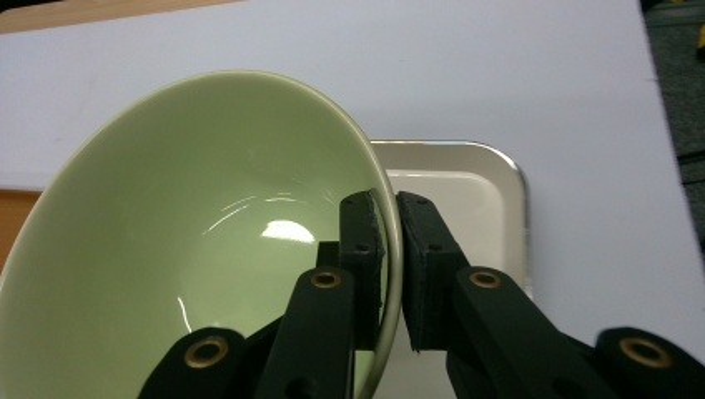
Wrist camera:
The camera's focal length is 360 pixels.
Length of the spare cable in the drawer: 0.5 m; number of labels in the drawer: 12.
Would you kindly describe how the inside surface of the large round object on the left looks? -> It is smooth and glossy, with bright white reflections on it.
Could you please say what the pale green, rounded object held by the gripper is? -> It is a bowl.
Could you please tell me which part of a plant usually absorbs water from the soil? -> The roots usually absorb water from the soil.
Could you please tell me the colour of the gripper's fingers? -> The gripper's fingers are black.
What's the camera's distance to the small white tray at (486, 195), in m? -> Approximately 0.187 meters.
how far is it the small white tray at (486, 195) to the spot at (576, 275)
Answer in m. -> Approximately 0.054 meters.
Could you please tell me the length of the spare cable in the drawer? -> The spare cable in the drawer is 0.5 m long.
